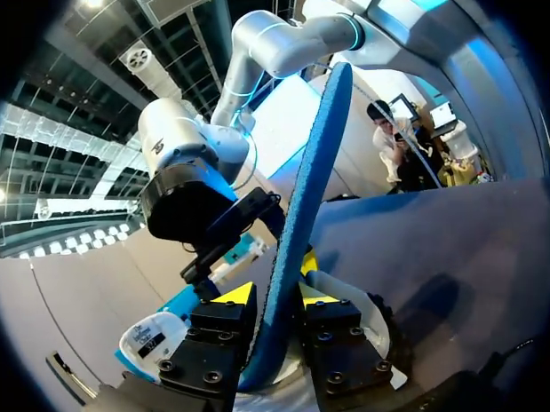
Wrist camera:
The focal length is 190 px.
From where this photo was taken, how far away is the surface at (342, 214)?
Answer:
~0.61 m
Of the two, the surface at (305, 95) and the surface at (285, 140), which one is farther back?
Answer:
The surface at (285, 140)
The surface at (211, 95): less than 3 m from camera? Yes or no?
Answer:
No
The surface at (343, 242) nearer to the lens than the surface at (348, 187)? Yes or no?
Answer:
Yes
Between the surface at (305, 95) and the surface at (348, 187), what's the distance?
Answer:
~1.15 m
